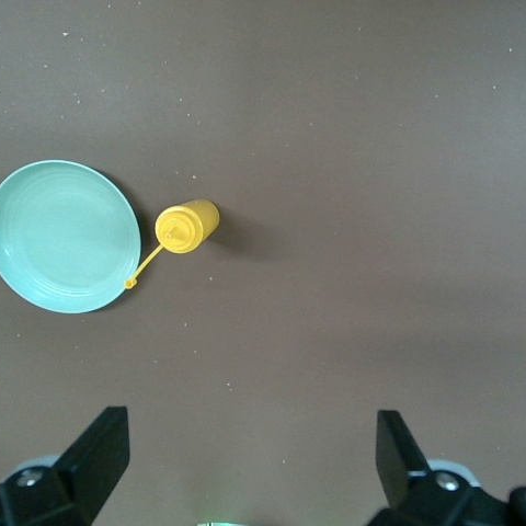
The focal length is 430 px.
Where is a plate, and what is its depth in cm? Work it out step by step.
Position in the image: (60, 227)
Edge pixels: (27, 299), (97, 172)
Size in pixels = sqrt((97 - 27)^2 + (299 - 172)^2) = 145 px
True size ≈ 19.5 cm
Depth = focal length * true size / size in pixels = 430 * 19.5 / 145 = 57.8 cm
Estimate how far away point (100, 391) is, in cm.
61.4
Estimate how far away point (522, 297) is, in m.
0.58
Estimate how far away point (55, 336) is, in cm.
59.5
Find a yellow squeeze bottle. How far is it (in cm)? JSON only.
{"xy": [183, 227], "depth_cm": 41.2}
